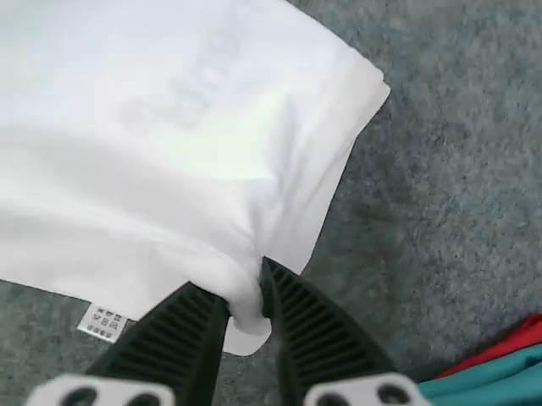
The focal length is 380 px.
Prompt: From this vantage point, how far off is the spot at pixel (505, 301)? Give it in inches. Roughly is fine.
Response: about 9 inches

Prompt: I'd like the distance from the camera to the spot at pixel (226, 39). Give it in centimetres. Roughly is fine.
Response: about 15 centimetres

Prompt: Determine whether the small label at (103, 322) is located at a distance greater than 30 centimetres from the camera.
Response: no

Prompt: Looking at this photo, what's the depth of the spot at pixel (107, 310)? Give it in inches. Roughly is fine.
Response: about 6 inches

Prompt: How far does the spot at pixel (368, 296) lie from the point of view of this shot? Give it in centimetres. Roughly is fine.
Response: about 19 centimetres

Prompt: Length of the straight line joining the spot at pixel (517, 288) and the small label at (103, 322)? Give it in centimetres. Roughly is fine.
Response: about 22 centimetres

